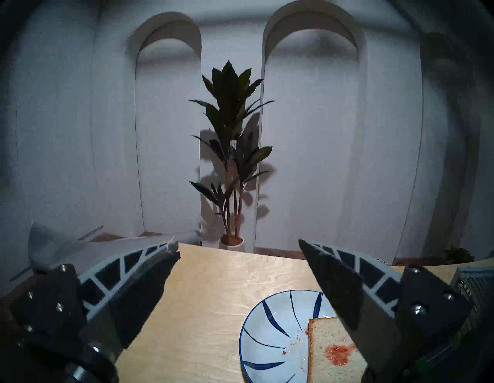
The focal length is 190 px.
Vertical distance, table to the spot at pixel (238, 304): 0.0 cm
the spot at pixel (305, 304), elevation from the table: 2.3 cm
